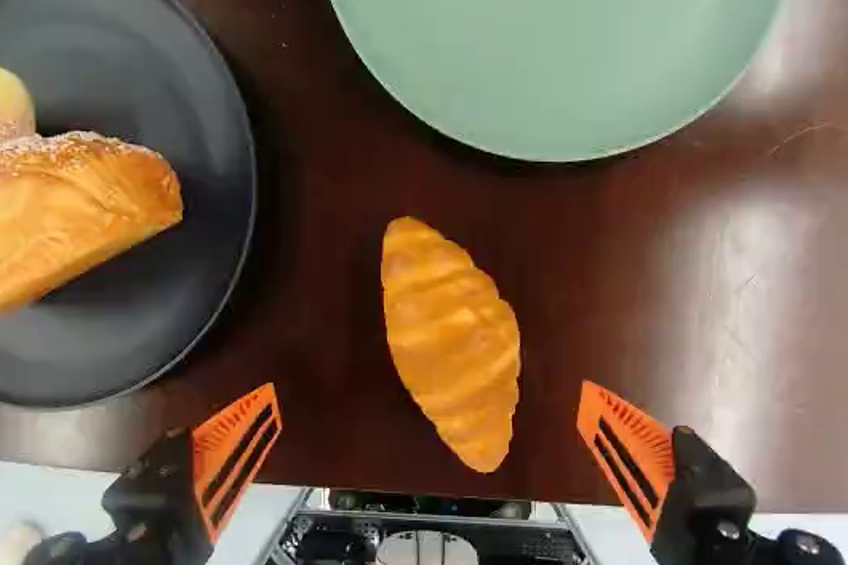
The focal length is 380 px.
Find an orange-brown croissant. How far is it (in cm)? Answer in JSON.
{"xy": [452, 344], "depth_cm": 18.4}
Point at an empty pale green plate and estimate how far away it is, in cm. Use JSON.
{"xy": [557, 36], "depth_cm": 21.3}
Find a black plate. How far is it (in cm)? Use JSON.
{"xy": [60, 372], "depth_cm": 22.5}
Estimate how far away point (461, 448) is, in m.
0.205
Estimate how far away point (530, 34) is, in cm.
21.3
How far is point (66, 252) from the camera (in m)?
0.179
